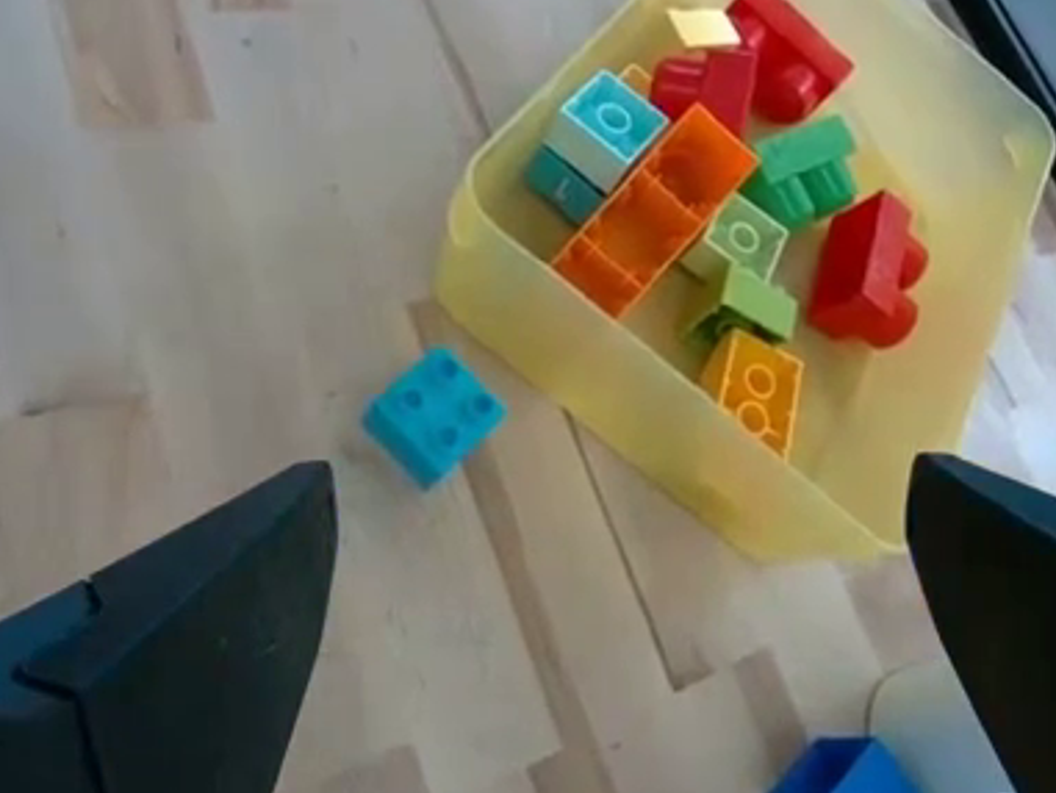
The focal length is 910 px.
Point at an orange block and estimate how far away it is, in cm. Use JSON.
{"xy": [749, 378], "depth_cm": 34.2}
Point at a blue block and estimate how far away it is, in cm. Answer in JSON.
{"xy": [436, 411], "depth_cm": 28.5}
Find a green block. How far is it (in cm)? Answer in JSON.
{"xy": [744, 237], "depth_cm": 36.6}
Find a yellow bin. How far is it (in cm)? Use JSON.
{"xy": [954, 134], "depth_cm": 43.6}
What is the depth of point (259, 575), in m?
0.083
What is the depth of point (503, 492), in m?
0.306
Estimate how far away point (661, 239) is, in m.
0.325
